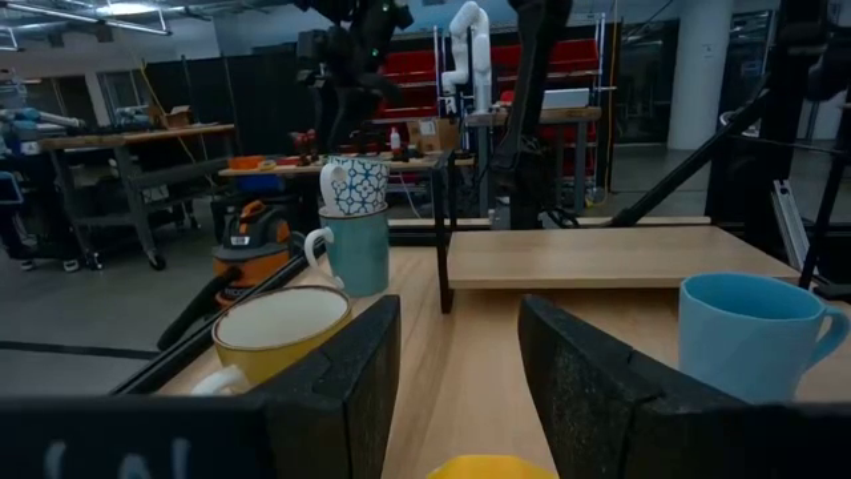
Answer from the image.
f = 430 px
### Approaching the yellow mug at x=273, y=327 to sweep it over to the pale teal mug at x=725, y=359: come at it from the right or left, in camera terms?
left

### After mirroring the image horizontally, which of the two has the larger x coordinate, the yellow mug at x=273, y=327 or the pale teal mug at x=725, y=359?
the yellow mug

